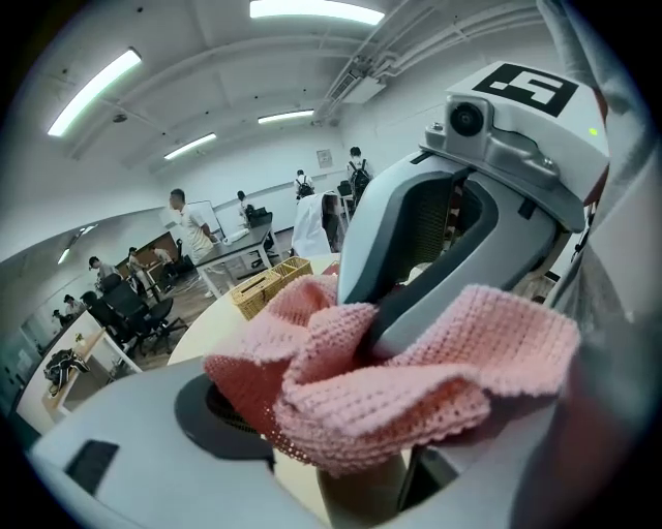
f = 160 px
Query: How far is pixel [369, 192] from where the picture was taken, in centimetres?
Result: 10.1
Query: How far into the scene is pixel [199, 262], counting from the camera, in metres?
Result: 1.427
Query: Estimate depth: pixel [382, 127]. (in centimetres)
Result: 278.6
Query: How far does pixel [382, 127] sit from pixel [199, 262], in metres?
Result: 4.333
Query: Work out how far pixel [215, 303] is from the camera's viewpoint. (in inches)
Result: 26.3
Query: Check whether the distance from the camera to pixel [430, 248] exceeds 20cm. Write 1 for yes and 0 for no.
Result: 0
